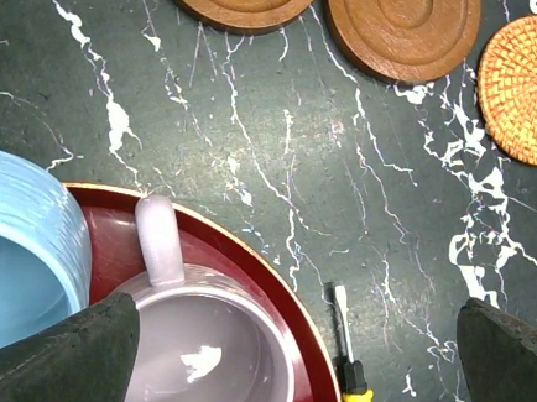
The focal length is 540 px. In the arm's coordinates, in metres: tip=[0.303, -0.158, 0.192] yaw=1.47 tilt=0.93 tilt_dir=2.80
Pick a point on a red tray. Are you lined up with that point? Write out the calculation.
Red tray: at (214, 249)
Going straight down, the gripper lands at: (234, 282)
Gap right in the image ≈ 0.000 m
Gap up in the image ≈ 0.015 m
Image right, in the arm's axes = (cos(yaw), sin(yaw)) = (cos(1.47), sin(1.47)) = (0.101, 0.995)
Image up, in the arm's axes = (-sin(yaw), cos(yaw)) = (-0.995, 0.101)
Move = gap right × image right + gap up × image up = 0.000 × (0.101, 0.995) + 0.015 × (-0.995, 0.101) = (-0.015, 0.002) m
Goal = tip + move = (0.303, -0.158) + (-0.015, 0.002) = (0.288, -0.156) m
Distance to move = √((-0.015)² + 0.002²) = 0.015 m
Lined up (within 0.02 m)? 0.015 < 0.02, so yes
